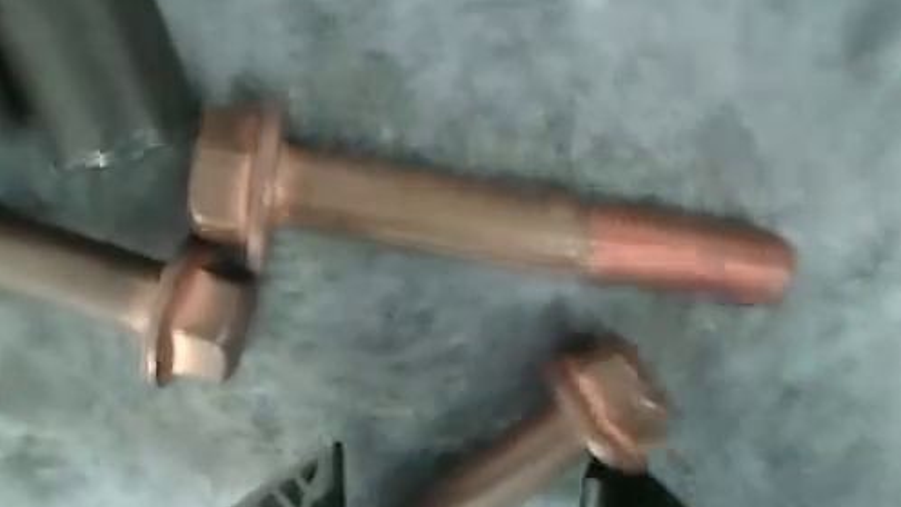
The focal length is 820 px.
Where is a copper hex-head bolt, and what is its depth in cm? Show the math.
Position in the image: (258, 184)
Edges: (194, 170), (687, 292)
Apparent size = √((687 - 194)² + (292 - 170)²) = 508 px
True size ≈ 6.4 cm
Distance from the camera = focal length × true size / apparent size = 820 × 6.4 / 508 = 10.3 cm
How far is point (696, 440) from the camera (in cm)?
12.5
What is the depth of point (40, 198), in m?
0.112
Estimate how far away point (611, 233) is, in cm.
10.3
